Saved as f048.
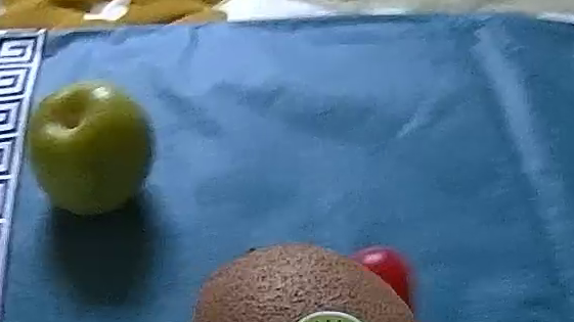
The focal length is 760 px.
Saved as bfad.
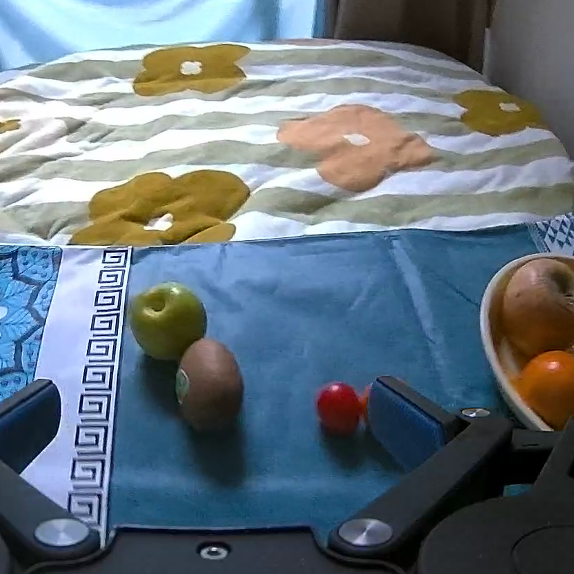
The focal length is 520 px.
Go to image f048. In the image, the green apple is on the left.
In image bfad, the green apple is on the left.
